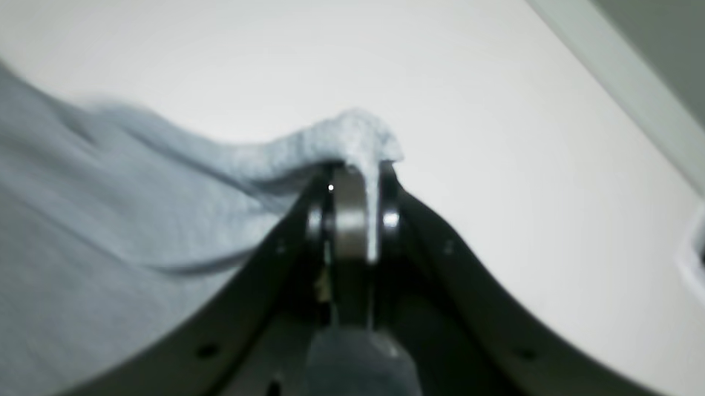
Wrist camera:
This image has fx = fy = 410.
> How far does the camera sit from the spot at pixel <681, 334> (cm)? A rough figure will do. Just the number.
37
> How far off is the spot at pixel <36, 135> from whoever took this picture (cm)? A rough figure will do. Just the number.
26
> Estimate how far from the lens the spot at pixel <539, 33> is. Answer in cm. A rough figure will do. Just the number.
37
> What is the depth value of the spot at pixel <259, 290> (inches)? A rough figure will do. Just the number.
3
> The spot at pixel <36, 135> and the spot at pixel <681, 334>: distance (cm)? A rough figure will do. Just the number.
54
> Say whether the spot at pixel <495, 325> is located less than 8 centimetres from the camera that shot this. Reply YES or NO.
YES.
